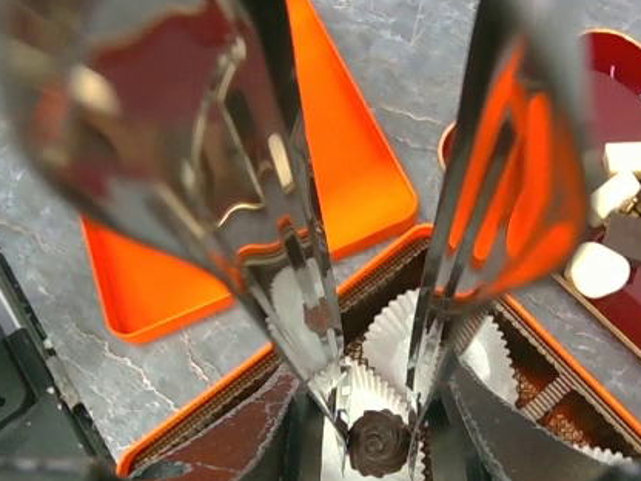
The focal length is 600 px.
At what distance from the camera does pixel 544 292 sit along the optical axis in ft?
1.129

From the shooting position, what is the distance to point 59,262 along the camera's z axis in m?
0.409

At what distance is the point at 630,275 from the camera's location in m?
0.337

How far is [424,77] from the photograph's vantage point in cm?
43.2

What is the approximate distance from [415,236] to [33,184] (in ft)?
0.926

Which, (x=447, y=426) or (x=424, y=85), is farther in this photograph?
(x=424, y=85)

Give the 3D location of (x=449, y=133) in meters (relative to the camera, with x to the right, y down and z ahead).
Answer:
(0.087, -0.072, 0.402)

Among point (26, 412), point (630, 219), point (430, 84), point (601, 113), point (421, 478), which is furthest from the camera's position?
point (430, 84)

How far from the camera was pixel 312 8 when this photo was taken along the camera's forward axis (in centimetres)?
47.2

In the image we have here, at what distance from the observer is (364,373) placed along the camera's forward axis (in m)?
0.311

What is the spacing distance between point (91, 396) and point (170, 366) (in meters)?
0.048

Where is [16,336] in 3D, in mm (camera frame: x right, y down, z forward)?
(-186, 60, 387)

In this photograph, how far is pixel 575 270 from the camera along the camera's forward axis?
326mm

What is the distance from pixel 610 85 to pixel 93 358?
1.257 feet

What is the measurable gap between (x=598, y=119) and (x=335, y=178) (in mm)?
182

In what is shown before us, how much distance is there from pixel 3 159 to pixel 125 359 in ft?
0.628

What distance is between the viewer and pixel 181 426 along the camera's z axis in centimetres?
29.2

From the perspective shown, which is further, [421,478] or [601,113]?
[601,113]

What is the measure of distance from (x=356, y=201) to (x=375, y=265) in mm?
91

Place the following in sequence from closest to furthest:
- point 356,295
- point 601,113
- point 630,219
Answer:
point 356,295
point 630,219
point 601,113

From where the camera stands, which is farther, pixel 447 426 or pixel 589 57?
pixel 589 57

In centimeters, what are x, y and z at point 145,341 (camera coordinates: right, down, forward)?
(-10.4, 6.1, 37.2)

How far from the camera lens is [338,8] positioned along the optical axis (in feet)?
1.564
